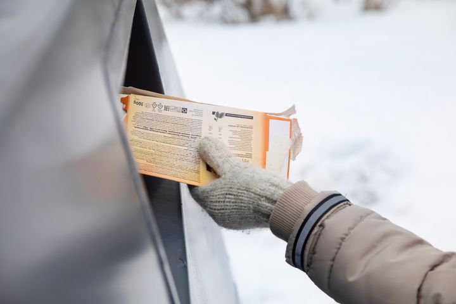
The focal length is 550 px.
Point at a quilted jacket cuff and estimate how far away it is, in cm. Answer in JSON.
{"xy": [291, 209], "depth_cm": 72.6}
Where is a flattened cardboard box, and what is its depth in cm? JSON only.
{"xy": [193, 121], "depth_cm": 77.3}
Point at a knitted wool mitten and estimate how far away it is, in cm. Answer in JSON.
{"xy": [237, 189], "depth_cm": 76.1}
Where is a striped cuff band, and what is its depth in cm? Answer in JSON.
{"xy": [311, 225], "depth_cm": 70.9}
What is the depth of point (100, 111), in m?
0.457
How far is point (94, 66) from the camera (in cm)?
47.0
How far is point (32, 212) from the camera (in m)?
0.435
